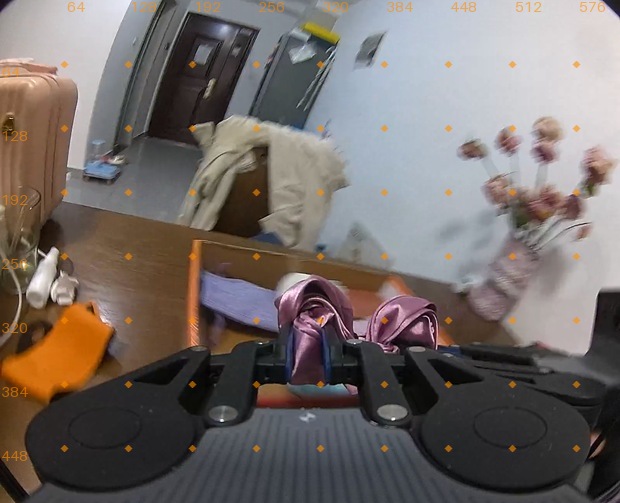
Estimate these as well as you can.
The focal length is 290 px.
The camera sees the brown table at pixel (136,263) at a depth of 0.363 m.
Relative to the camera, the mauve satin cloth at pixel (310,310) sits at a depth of 0.150 m.
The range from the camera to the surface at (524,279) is 0.619 m.
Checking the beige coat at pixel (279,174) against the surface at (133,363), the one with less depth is the surface at (133,363).
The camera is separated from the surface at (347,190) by 1.768 m.
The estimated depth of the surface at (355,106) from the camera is 1.843 m.
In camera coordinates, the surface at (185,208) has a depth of 0.998 m.
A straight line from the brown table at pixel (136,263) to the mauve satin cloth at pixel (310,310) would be 0.328 m long.
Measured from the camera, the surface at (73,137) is 1.716 m away.
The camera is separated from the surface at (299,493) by 0.036 m.
